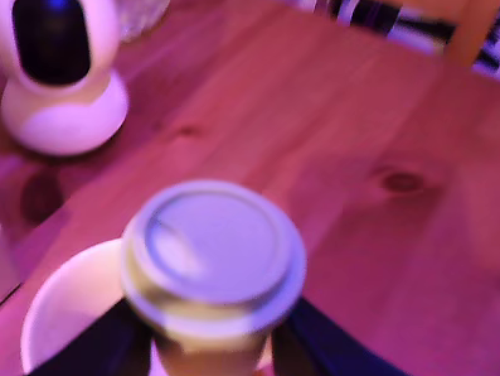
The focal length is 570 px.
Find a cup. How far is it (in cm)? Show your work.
Location: (213, 263)
Edge pixels: (124, 233), (278, 325)
Size in pixels = √((278 - 124)² + (325 - 233)²) = 179 px
True size ≈ 3.3 cm
Distance = focal length · true size / size in pixels = 570 · 3.3 / 179 = 10.5 cm
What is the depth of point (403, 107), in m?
0.42
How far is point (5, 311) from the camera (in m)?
0.30
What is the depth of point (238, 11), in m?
0.51
